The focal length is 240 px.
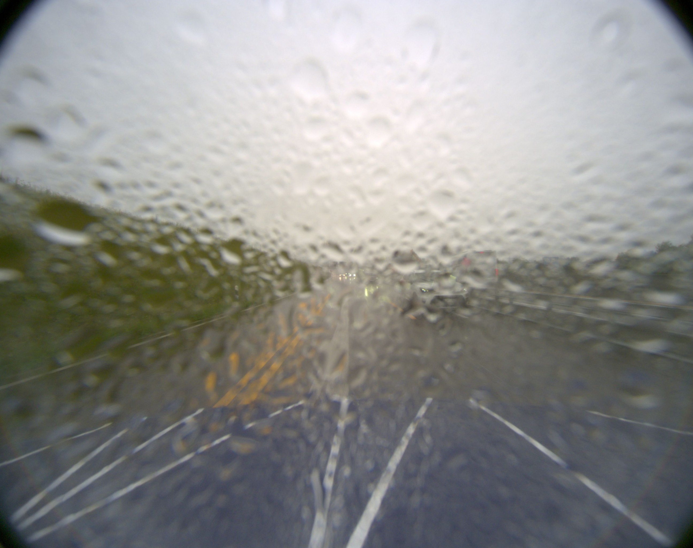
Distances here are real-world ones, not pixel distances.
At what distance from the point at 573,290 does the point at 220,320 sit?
19.1 meters

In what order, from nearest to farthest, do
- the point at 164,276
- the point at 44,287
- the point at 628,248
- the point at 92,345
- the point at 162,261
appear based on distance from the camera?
the point at 92,345
the point at 44,287
the point at 164,276
the point at 162,261
the point at 628,248

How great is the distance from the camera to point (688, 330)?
19.5 ft

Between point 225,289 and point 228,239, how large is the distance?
70.2 ft

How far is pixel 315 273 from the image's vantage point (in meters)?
79.1

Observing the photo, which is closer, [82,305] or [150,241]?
[82,305]

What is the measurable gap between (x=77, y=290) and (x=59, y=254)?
2.50 m

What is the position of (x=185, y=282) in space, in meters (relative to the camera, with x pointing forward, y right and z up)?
(14.75, -9.85, -0.37)

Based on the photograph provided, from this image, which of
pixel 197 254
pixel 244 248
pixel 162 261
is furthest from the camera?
pixel 244 248

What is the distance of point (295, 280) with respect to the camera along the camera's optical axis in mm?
38867

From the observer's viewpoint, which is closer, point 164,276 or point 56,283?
point 56,283

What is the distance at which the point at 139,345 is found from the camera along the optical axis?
20.8ft

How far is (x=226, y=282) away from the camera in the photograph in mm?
19018

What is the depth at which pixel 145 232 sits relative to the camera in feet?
59.8

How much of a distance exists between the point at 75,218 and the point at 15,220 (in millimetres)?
3635

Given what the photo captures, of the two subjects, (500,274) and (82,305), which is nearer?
(82,305)

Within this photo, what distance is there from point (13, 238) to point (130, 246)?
543 centimetres

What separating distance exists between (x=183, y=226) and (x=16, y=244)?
1829cm

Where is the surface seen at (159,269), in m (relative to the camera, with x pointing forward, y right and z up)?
(14.13, -10.94, 0.43)

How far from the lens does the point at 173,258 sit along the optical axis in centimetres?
1730

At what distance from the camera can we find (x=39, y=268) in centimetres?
888

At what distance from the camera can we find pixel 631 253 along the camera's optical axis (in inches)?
2232

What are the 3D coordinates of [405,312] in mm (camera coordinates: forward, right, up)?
(9759, 2328, -1424)
